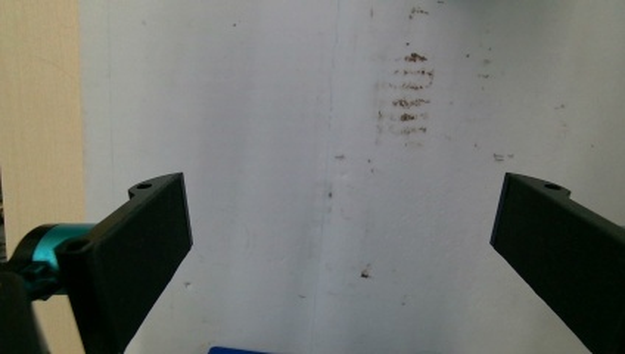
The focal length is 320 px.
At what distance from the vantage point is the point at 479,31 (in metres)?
0.240

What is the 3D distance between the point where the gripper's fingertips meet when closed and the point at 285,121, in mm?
154

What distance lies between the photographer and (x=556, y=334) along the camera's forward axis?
0.275 m

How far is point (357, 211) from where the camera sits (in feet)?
0.866

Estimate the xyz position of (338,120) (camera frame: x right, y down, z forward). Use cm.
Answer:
(2.0, -4.5, 25.3)

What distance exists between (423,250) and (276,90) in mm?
178

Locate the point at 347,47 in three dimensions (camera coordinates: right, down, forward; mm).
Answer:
(26, -99, 245)

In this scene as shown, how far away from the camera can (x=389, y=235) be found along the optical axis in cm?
26.6

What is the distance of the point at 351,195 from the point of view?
262mm

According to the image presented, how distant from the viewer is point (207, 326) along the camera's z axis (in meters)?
0.286

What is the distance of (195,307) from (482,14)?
1.101ft

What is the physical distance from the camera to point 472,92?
9.69 inches

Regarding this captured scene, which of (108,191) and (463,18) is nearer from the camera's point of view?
(463,18)

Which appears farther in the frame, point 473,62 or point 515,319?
point 515,319

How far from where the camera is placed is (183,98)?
255 mm

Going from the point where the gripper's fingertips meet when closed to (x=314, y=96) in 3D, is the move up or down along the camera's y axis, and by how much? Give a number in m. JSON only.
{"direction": "up", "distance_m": 0.071}

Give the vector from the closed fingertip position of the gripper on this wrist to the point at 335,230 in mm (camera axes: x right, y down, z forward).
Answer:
(9, 37, 154)

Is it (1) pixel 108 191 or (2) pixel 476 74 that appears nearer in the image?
(2) pixel 476 74

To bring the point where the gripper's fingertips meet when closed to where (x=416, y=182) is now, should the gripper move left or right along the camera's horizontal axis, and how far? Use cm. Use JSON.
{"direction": "right", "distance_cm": 7.4}

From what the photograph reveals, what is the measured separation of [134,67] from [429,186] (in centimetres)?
25.5

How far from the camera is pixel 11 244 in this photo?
0.301 meters

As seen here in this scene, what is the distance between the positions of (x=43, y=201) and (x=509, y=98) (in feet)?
1.347

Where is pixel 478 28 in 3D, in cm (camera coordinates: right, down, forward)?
(12.5, -11.2, 23.9)

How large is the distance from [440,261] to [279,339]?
0.514ft

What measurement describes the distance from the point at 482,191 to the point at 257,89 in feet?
0.651
